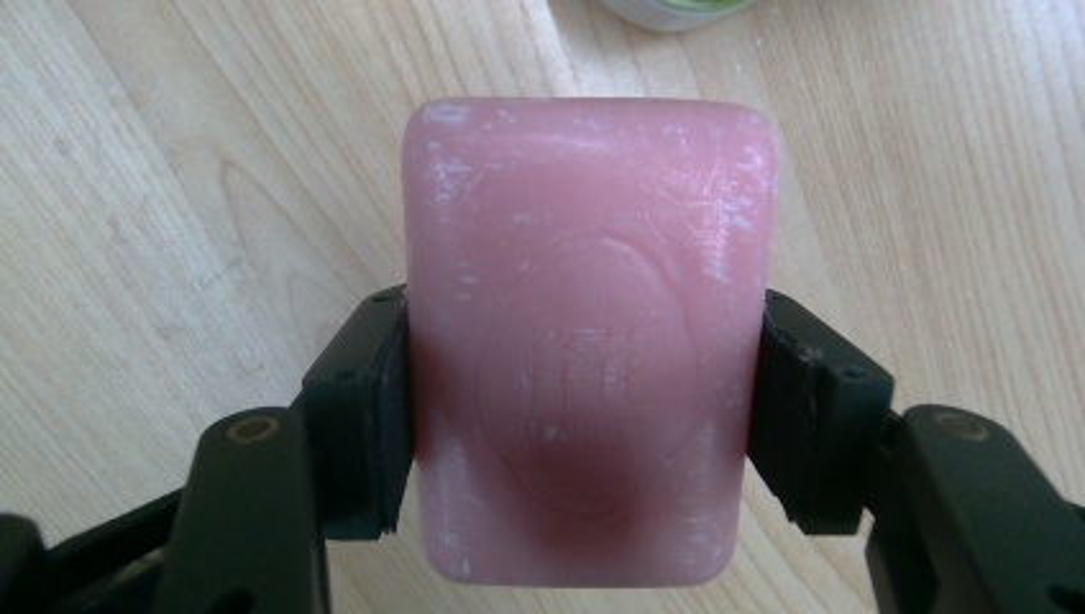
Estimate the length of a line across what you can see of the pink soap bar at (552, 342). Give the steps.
True span ≈ 4.4 cm
Opposite edges: (410, 342), (756, 342)
Apparent span = 756 − 410 = 346 px
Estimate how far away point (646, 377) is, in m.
0.069
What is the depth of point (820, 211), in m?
0.145
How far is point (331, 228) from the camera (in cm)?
13.9
